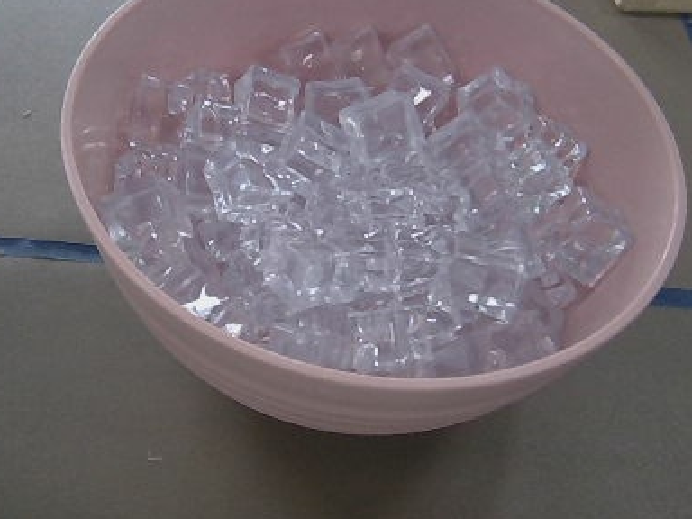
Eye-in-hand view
**Question:** How far away from the viewer does the spot at pixel 51,336 sit? Tell me briefly.
**Answer:** Relative to the camera, the spot at pixel 51,336 sits at a depth of 31.8 centimeters.

**Question:** From where the camera sits, does the spot at pixel 47,100 lie nearer than the spot at pixel 285,310? Yes or no?
**Answer:** no

**Question:** Give me the depth of the spot at pixel 168,379. Tell me briefly.
**Answer:** The camera is separated from the spot at pixel 168,379 by 31.5 centimeters.

